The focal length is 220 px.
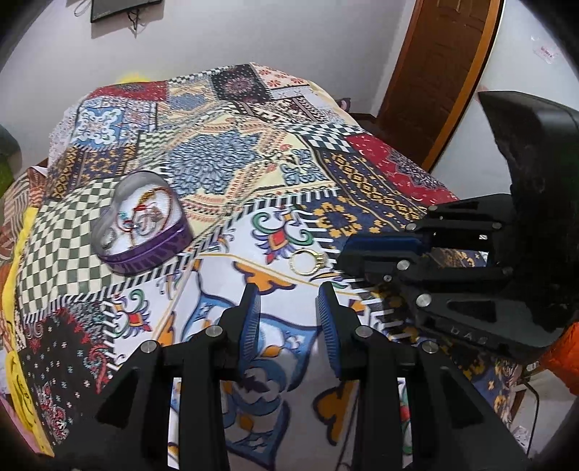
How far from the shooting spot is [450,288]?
86 millimetres

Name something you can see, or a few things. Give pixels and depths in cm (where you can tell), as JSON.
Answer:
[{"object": "patchwork bedspread", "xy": [224, 170], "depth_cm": 23.5}, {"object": "gold hoop", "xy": [308, 261]}]

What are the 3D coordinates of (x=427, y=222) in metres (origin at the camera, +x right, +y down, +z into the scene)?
(0.091, -0.007, 0.128)

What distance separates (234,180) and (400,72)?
207.2cm

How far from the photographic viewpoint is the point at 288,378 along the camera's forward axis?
0.328 feet

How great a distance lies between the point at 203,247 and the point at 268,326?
0.089 m

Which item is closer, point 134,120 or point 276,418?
point 276,418

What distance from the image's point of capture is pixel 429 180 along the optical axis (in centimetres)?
28.5

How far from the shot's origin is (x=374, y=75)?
153.4cm

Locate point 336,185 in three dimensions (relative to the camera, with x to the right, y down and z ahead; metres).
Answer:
(0.048, -0.049, 0.222)

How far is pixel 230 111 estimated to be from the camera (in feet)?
1.109

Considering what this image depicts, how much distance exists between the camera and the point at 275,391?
3.72 inches

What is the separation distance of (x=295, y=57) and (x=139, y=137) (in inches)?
52.84

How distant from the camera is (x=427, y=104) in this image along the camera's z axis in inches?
51.73

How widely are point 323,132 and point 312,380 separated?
31.5 cm

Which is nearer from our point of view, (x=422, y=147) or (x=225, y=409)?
(x=225, y=409)

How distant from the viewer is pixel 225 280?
0.136 meters

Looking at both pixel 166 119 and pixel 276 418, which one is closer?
pixel 276 418
